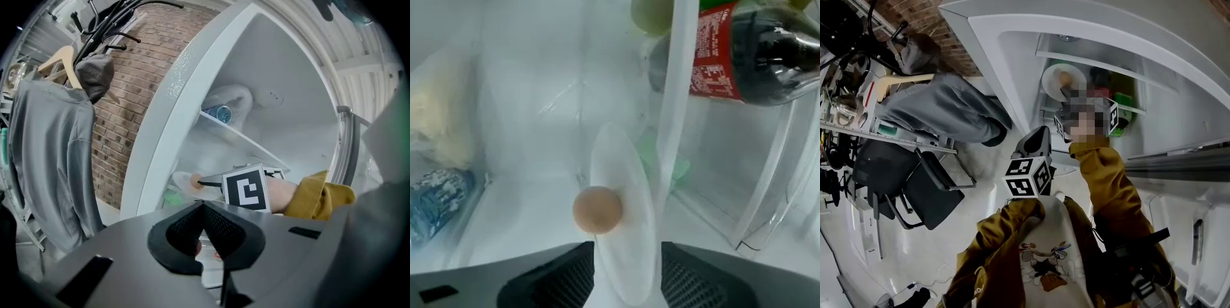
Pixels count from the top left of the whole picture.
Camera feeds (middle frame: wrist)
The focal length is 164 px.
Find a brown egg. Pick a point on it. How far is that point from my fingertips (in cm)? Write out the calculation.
Where the fingertips would meet: at (614, 244), depth ≈ 10.7 cm
Brown egg: at (598, 210), depth ≈ 12.7 cm
Forward = object depth - fingertip depth = 12.7 - 10.7 = 2.0 cm
Right of the fingertips ≈ -1.4 cm
Down from the fingertips ≈ -1.9 cm
Distance = √(forward² + right² + down²) = √(2.0² + (-1.4)² + (-1.9)²) = 3.1 cm
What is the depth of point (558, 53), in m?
0.25
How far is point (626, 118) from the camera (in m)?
0.34
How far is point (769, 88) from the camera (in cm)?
10.0
